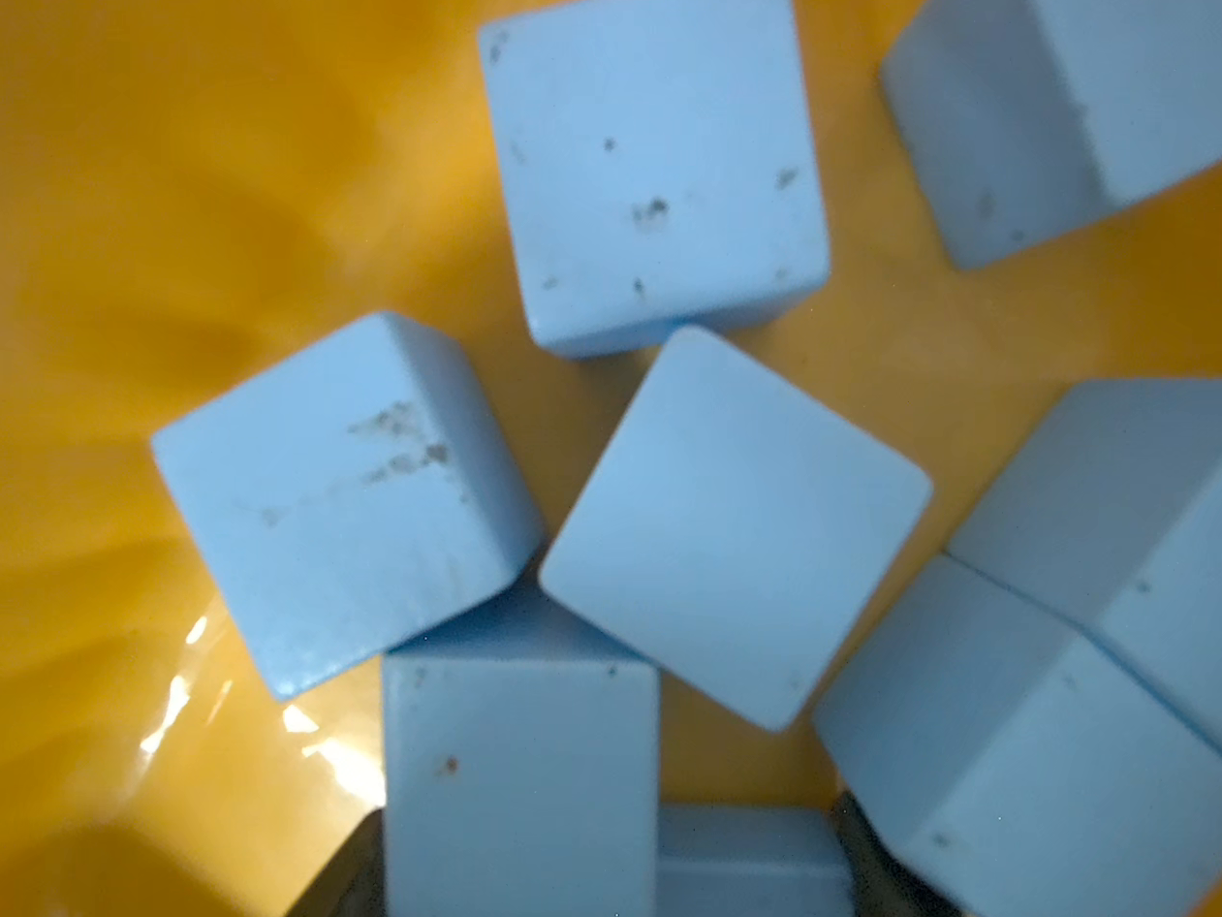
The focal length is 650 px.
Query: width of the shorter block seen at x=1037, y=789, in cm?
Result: 2.8 cm
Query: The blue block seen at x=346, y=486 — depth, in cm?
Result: 6.7 cm
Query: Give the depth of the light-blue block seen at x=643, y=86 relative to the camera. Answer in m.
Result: 0.062 m
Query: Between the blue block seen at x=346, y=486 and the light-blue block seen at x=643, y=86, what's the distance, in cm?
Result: 4.7 cm
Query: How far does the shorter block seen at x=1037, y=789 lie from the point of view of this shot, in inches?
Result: 2.6 in
